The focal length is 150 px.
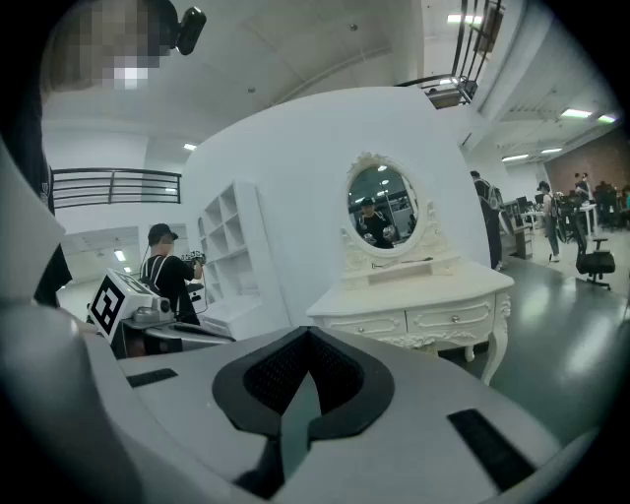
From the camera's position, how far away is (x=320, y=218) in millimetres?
1101

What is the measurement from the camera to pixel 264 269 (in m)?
1.263

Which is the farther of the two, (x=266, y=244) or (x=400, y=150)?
(x=266, y=244)

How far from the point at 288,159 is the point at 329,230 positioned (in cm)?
72.6

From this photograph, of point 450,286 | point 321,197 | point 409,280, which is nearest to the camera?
point 450,286

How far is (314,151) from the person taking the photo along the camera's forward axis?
104.5cm

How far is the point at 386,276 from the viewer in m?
0.855

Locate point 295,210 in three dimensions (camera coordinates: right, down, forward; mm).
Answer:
(-158, -342, 1194)

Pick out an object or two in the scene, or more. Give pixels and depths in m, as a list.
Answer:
- table (422, 295): 0.548 m

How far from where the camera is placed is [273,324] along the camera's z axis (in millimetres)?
1178

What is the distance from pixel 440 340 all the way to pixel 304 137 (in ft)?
5.219

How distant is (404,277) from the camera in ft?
2.654

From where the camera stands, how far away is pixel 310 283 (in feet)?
3.962

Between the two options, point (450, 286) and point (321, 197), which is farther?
point (321, 197)

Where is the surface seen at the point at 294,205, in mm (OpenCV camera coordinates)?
(-167, -384, 1190)

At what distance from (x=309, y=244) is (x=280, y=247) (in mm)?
302

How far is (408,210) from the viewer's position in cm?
83.3

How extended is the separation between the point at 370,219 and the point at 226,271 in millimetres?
1567
